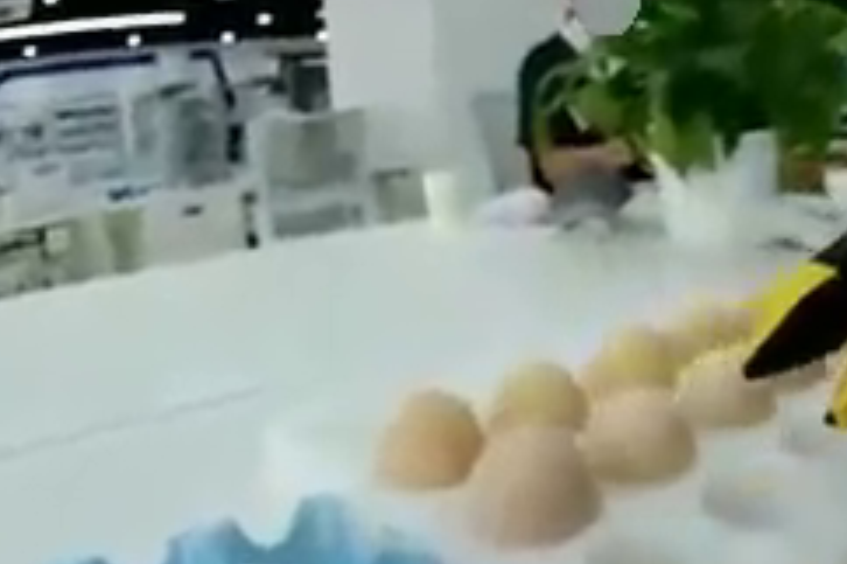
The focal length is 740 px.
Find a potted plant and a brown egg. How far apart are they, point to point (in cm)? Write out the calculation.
Potted plant: pixel (722, 78), depth ≈ 69.5 cm
Brown egg: pixel (537, 499), depth ≈ 21.6 cm
Offset in the image plane ≈ 34.5 cm
Depth offset = 69.5 - 21.6 = 47.9 cm
Distance = sqrt(offset in the image plane^2 + depth offset^2) = sqrt(34.5^2 + 47.9^2) = 59.0 cm
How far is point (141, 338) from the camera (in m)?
0.618
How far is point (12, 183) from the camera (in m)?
2.744
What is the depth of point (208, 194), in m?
2.748
